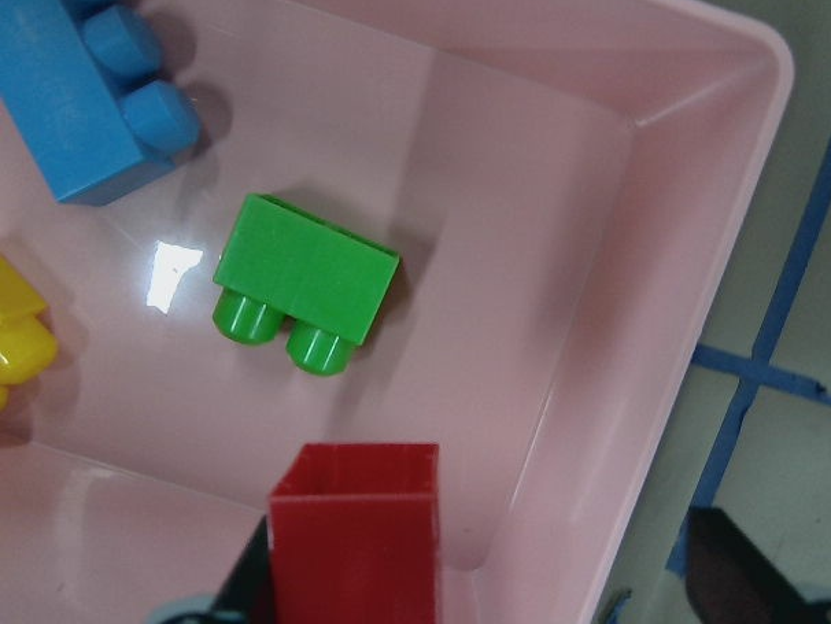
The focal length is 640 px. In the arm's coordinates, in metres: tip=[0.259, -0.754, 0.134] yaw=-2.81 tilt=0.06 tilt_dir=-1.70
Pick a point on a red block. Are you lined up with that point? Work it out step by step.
Red block: pixel (354, 508)
Going straight down, the gripper lands at: (461, 404)
Offset right in the image ≈ -0.028 m
Offset up in the image ≈ 0.020 m, ignoring height (the point only appears below the landing spot because of the viewpoint)
Image right, in the arm's axes = (cos(yaw), sin(yaw)) = (cos(-2.81), sin(-2.81)) = (-0.946, -0.326)
Image up, in the arm's axes = (-sin(yaw), cos(yaw)) = (0.326, -0.946)
Move = offset right × image right + offset up × image up = -0.028 × (-0.946, -0.326) + 0.020 × (0.326, -0.946) = (0.033, -0.010) m
New position = tip + move = (0.259, -0.754) + (0.033, -0.010) = (0.292, -0.764) m
Length of the move = √(0.033² + (-0.010)²) = 0.034 m
Lined up (within 0.02 m)? 0.034 ≥ 0.02, so no
